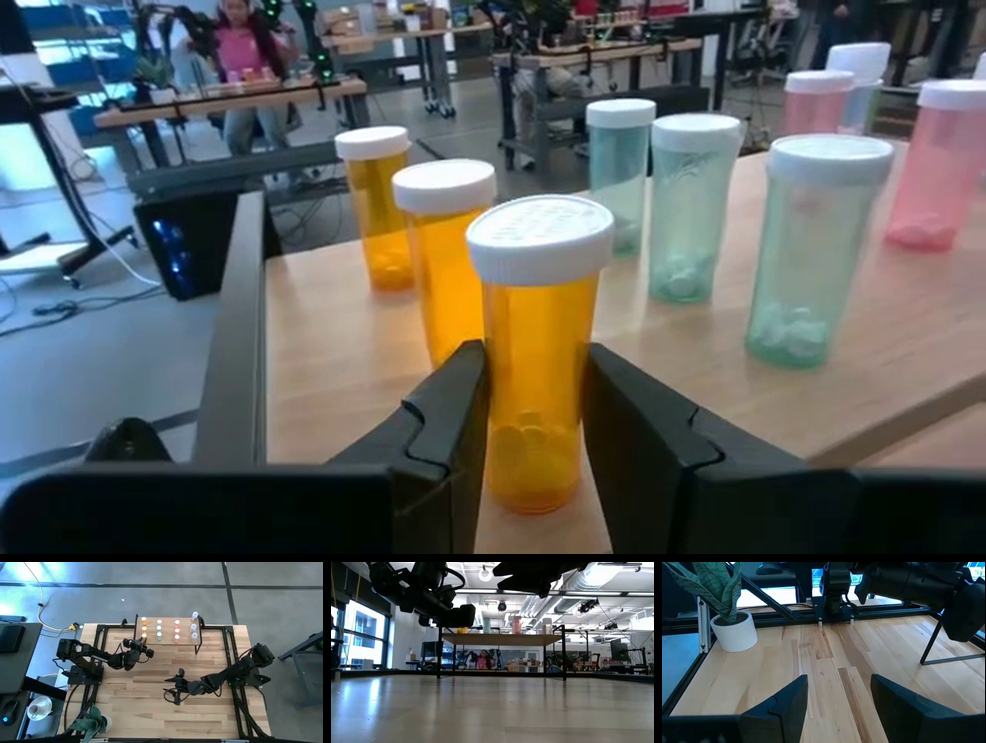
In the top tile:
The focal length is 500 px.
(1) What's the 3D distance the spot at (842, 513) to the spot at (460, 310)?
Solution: 106 millimetres
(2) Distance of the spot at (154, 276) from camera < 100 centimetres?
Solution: no
